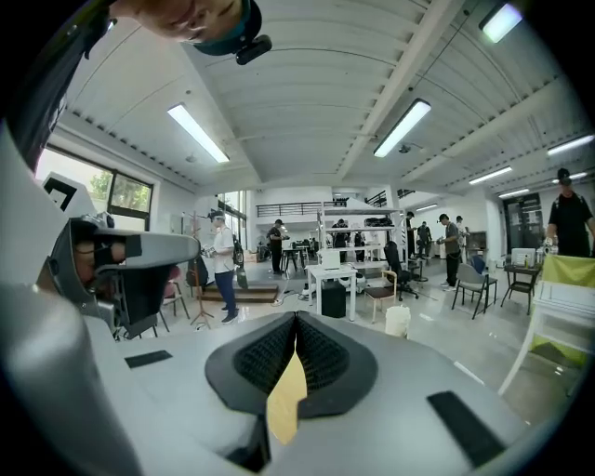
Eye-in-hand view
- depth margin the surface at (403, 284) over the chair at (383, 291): 0.72 m.
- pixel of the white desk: (340, 271)
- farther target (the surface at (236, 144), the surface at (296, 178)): The surface at (296, 178).
